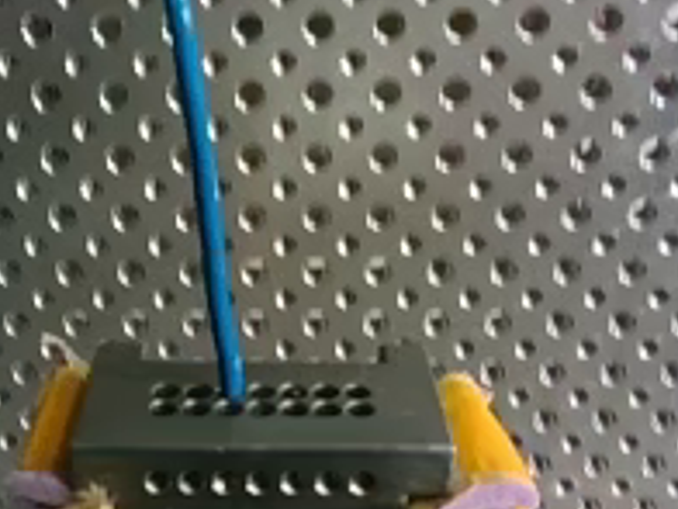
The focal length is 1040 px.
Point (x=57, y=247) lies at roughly 0.327 meters from the camera.
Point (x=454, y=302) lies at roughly 0.345 meters from the camera.
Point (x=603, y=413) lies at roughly 0.375 meters from the camera.
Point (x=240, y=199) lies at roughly 0.322 meters from the camera.
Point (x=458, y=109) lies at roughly 0.311 meters from the camera.
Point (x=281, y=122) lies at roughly 0.313 meters from the camera.
